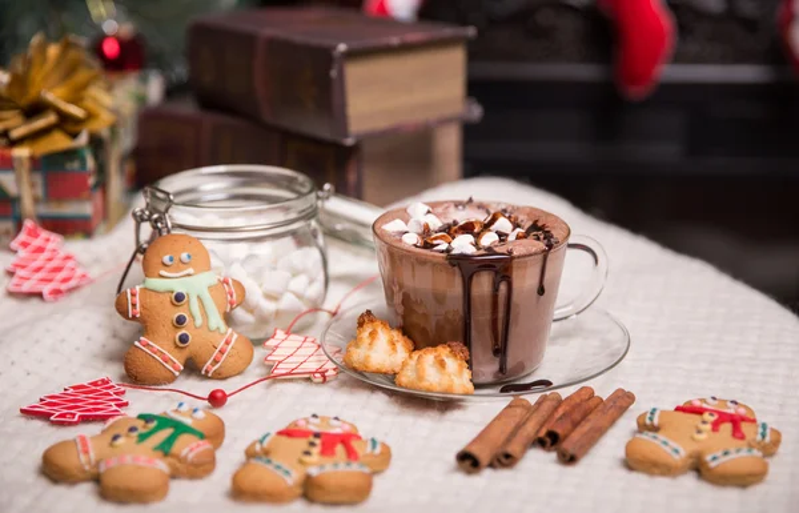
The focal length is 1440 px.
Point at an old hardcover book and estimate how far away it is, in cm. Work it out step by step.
Position in the image: (297, 152)
Endpoints: (140, 139), (460, 165)
Apparent span = sqrt((460 - 140)**2 + (165 - 139)**2) = 321 px
True span ~ 22.7 cm
Depth = focal length * true span / apparent span = 1440 * 22.7 / 321 = 101.8 cm
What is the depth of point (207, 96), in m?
1.075
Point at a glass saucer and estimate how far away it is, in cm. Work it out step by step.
Position in the image: (558, 364)
Endpoints: (324, 348), (625, 353)
Apparent span = sqrt((625 - 324)**2 + (353 - 348)**2) = 301 px
True span ~ 15.5 cm
Depth = focal length * true span / apparent span = 1440 * 15.5 / 301 = 74.2 cm
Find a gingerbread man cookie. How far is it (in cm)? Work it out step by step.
Position in the image: (140, 453)
Endpoints: (44, 472), (224, 436)
Apparent span = sqrt((224 - 44)**2 + (472 - 436)**2) = 184 px
True span ~ 7.9 cm
Depth = focal length * true span / apparent span = 1440 * 7.9 / 184 = 61.8 cm
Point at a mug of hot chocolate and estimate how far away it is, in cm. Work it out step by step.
Position in the image: (481, 279)
Endpoints: (377, 252), (587, 305)
Apparent span = sqrt((587 - 377)**2 + (305 - 252)**2) = 217 px
True span ~ 10.5 cm
Depth = focal length * true span / apparent span = 1440 * 10.5 / 217 = 69.7 cm
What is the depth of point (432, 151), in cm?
104.5
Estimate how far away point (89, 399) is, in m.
0.688
